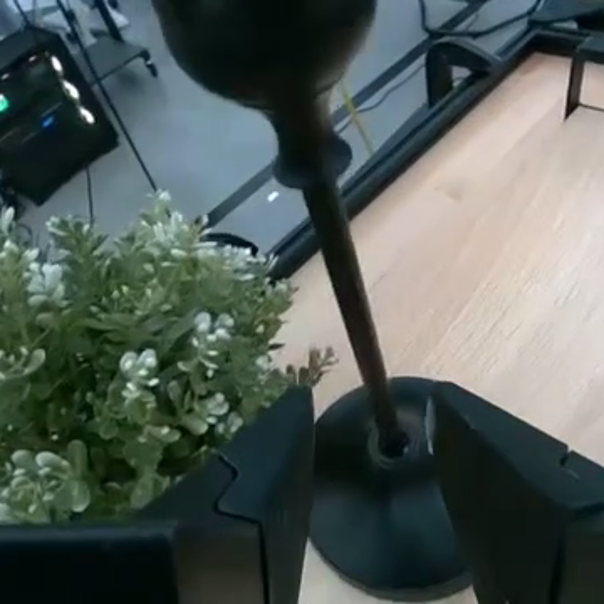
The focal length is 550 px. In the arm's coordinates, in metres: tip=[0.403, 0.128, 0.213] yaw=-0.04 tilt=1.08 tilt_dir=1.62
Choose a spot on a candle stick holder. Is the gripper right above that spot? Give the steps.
Candle stick holder: pixel (354, 334)
Spot straight below the gripper: (366, 401)
Error right in the image ~ 0.000 m
Error up in the image ~ 0.009 m
Image right, in the arm's axes = (cos(yaw), sin(yaw)) = (cos(-0.04), sin(-0.04)) = (0.999, -0.040)
Image up, in the arm's axes = (-sin(yaw), cos(yaw)) = (0.040, 0.999)
Move = error right * image right + error up * image up = 0.000 * (0.999, -0.040) + 0.009 * (0.040, 0.999) = (0.000, 0.009) m
New position = tip + move = (0.403, 0.128) + (0.000, 0.009) = (0.403, 0.137) m
Length of the move = sqrt(0.000**2 + 0.009**2) = 0.009 m
Lined up (within 0.02 m)? 0.009 < 0.02, so yes
